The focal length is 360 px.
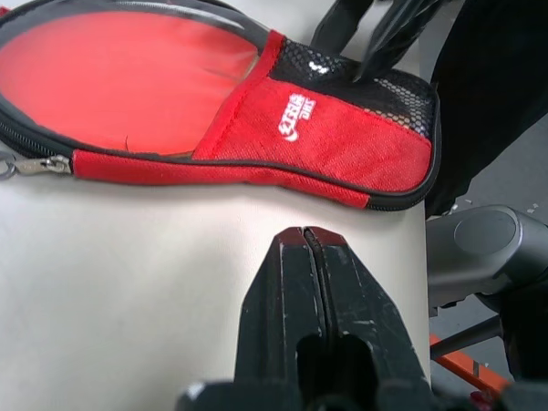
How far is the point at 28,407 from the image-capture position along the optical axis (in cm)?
11.8

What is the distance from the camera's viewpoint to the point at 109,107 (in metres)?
0.196

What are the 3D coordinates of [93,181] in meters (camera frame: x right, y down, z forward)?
(-0.086, -0.011, 0.171)

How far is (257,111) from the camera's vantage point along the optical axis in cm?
19.8

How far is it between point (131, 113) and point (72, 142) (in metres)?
0.042

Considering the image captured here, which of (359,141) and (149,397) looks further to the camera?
(359,141)

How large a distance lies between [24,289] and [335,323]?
136mm

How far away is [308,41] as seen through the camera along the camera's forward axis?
0.280 meters

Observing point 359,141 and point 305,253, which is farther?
point 359,141

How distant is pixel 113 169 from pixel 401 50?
0.180 meters

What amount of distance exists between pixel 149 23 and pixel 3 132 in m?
0.131

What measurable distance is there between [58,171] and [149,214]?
0.047 m

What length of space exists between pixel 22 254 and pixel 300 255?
133mm

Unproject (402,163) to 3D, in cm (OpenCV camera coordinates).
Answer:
(6.8, -2.2, 19.0)

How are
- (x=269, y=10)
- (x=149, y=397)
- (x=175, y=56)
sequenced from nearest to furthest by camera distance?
(x=149, y=397), (x=175, y=56), (x=269, y=10)

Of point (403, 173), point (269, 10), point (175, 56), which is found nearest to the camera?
point (403, 173)

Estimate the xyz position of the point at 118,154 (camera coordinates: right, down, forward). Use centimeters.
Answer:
(-7.1, -2.3, 16.4)

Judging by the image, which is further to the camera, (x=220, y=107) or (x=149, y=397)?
(x=220, y=107)

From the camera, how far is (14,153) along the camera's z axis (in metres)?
0.172

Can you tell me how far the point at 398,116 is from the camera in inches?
8.15

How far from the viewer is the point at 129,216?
164mm

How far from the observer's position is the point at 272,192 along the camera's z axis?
18.6 centimetres

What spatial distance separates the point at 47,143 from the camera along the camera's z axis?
0.542 feet
